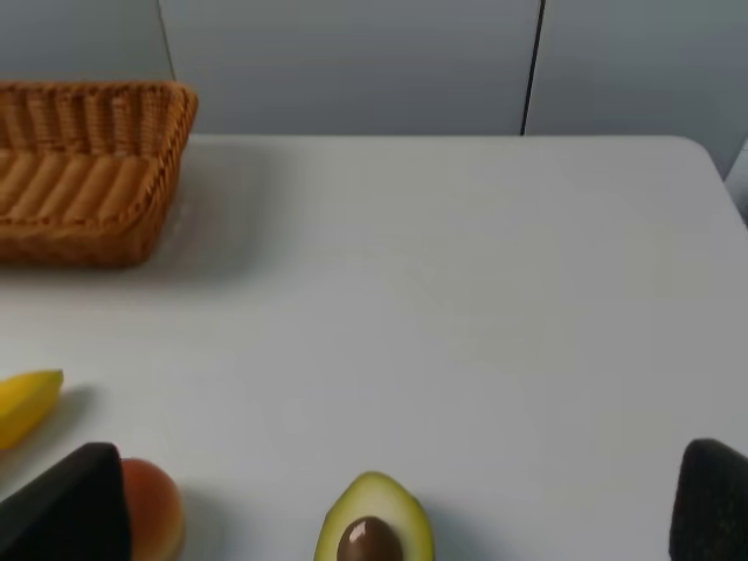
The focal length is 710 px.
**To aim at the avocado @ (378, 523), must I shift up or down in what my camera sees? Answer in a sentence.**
To be aimed dead at the avocado @ (378, 523), I should move in my camera view down.

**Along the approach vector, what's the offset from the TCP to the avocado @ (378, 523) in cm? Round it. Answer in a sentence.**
Projected onto the approach axis, the distance from the fingertips to the avocado @ (378, 523) comes to 19 centimetres.

